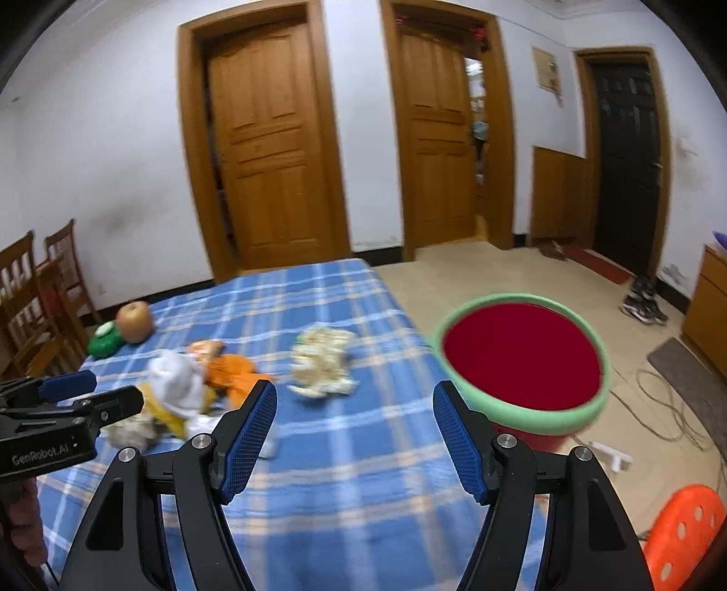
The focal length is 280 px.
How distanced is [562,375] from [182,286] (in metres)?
2.115

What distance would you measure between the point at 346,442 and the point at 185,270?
1.945 metres

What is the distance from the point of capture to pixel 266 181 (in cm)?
178.2

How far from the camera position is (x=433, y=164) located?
1900 mm

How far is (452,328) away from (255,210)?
1.928 metres

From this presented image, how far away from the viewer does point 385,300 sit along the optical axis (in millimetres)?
386

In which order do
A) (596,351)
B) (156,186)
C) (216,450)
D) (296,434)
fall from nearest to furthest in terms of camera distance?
(216,450), (296,434), (596,351), (156,186)

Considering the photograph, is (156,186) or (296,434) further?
(156,186)

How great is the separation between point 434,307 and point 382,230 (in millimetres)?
699

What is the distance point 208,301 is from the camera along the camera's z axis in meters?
0.445

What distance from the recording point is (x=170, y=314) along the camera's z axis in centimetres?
42.3

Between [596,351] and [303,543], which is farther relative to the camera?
[596,351]

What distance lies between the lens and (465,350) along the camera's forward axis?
396 mm

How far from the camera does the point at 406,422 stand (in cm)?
21.0

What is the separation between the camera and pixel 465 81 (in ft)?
5.352

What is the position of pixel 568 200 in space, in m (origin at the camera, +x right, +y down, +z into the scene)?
(1.880, -0.979, 1.837)

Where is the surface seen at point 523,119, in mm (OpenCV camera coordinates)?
(1270, -1464, 1493)

